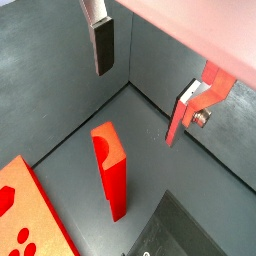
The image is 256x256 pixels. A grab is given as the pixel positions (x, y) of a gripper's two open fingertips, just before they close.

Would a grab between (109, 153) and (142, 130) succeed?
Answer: No

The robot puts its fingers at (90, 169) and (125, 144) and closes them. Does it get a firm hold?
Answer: Yes

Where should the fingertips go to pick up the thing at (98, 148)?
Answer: [[91, 170], [126, 149]]

